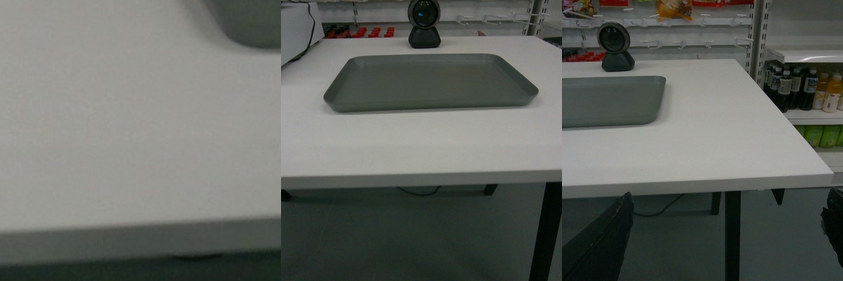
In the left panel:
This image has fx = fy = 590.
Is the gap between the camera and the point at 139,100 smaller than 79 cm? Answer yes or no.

yes

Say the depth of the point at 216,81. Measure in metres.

Approximately 0.345 m.

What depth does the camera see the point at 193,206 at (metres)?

About 0.261 m.

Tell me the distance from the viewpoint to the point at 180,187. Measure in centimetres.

It's roughly 27.0 cm from the lens.

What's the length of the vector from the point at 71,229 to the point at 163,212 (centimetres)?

That's roughly 4.0 cm.

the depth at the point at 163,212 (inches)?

10.1 in.

